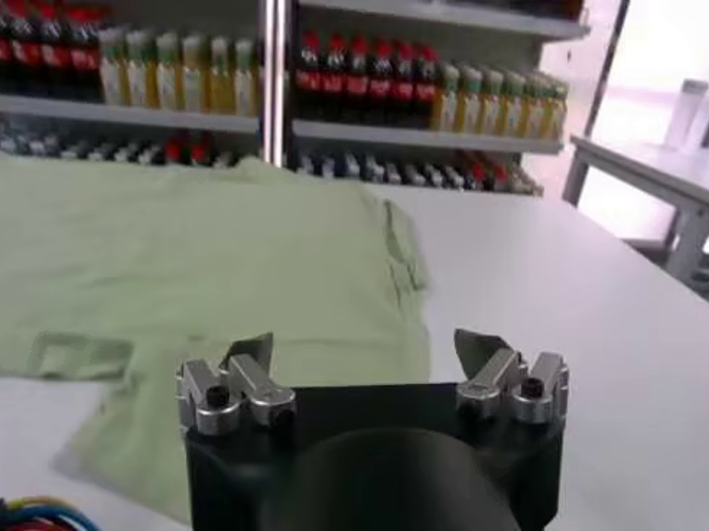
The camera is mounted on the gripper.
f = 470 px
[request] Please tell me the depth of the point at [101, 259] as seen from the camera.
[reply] 0.456 metres
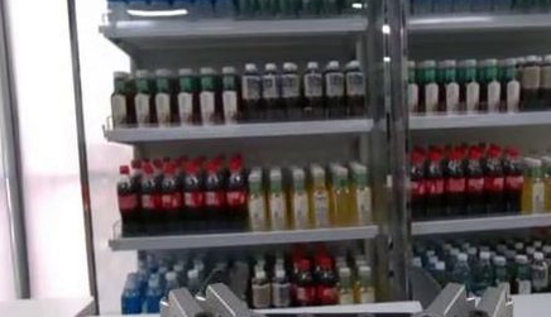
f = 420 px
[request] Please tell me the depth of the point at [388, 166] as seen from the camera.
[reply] 1.285 metres
